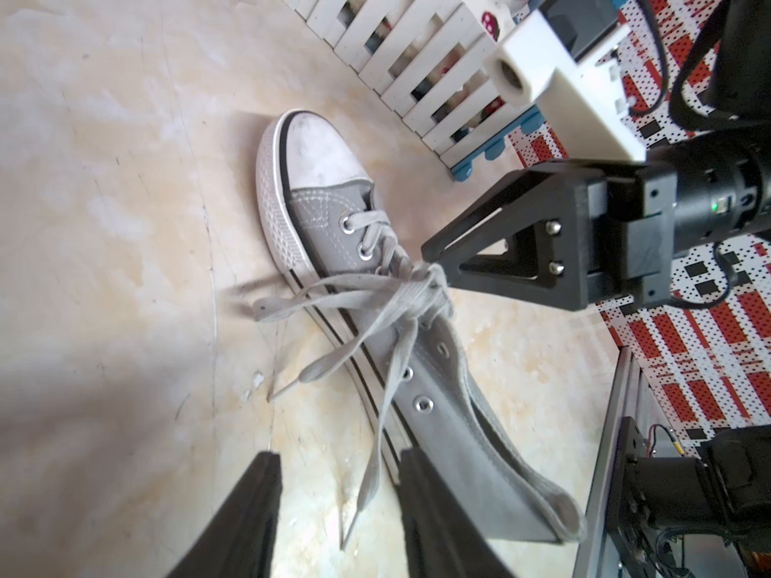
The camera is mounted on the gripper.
Q: How far away from the viewer does the grey canvas sneaker sit? Give it in inches. A rough figure will do.
A: ~6 inches
Q: hmm, the grey canvas sneaker... left of my hand or right?
A: right
